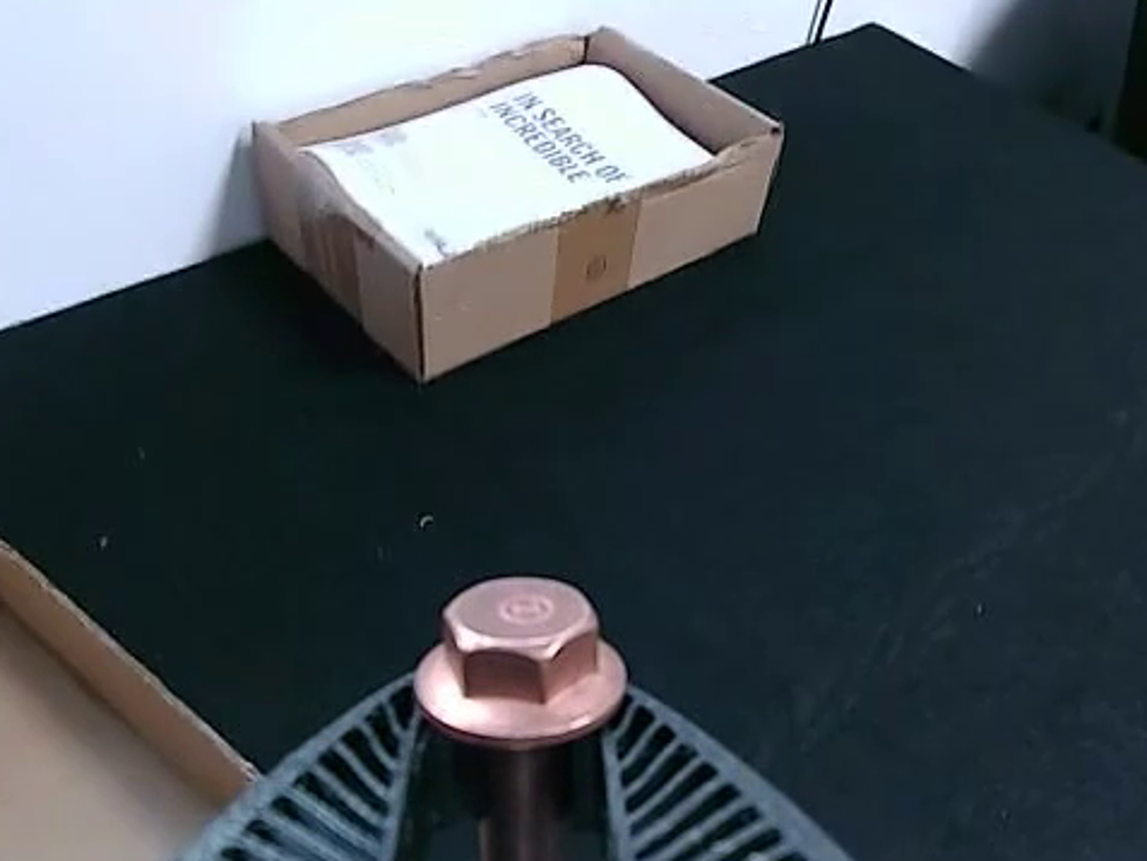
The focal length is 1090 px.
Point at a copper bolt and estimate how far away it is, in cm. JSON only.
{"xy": [532, 705], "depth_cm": 10.2}
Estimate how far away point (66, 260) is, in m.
0.375
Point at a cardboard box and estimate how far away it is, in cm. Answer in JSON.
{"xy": [441, 313], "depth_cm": 36.8}
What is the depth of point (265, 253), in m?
0.428
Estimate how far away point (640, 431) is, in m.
0.396
